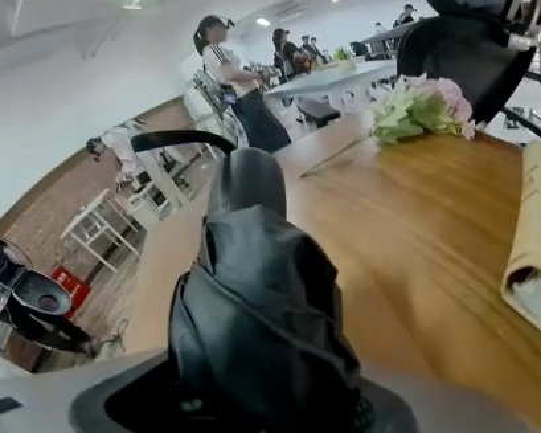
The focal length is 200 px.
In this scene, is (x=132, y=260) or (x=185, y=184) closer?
(x=132, y=260)

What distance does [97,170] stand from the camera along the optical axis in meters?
2.292

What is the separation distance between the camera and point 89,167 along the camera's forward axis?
217.6 cm

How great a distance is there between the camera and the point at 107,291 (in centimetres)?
166.8

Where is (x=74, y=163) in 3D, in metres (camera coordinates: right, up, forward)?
(-2.603, 0.829, 1.966)

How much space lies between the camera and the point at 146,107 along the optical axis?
10.125 feet

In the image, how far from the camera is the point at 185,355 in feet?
0.211

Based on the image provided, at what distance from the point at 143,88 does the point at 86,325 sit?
3916 mm

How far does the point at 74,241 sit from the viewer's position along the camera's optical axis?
6.135ft

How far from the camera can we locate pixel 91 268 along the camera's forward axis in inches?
79.99

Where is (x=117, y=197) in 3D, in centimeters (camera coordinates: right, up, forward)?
(-181.1, 27.5, 199.1)

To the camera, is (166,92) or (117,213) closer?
(117,213)

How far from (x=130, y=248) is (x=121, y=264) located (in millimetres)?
238

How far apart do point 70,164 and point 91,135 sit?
540mm

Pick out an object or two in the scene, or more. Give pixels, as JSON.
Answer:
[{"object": "umbrella", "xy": [257, 299]}]

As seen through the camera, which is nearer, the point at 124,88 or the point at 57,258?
the point at 57,258

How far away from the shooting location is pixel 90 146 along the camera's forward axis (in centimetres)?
162.8

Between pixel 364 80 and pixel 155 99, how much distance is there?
3.815 m
